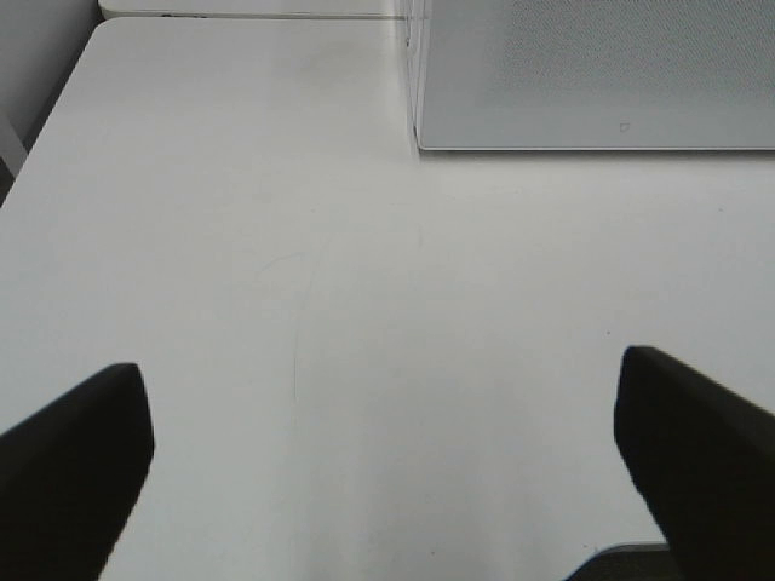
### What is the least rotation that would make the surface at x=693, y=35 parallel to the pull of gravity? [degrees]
1

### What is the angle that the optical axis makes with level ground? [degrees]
54

